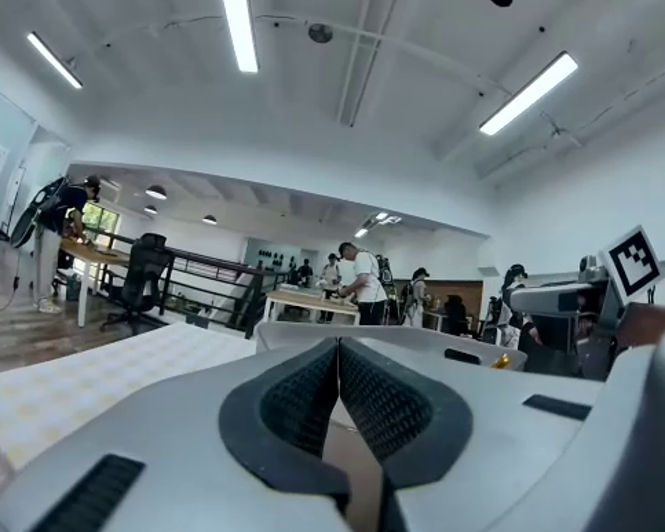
What's the camera's distance to the spot at <276, 109>? In metres, please.
Answer: 3.12 metres
How far does the spot at <207, 353> lie from the point of view of this shot? In metres, please.
Answer: 0.65 metres
Which is the more distant of the spot at <249, 146> and the spot at <445, 241>?
Answer: the spot at <445, 241>
farther from camera: the spot at <197, 163> than the spot at <412, 72>? Answer yes or no.
Answer: yes
What's the z-distance of the spot at <453, 320> from the camera? In metres, please.
Answer: 4.01 metres
how far is it the spot at <445, 241> to the spot at <276, 109>
In metres, please.
Answer: 5.11 metres
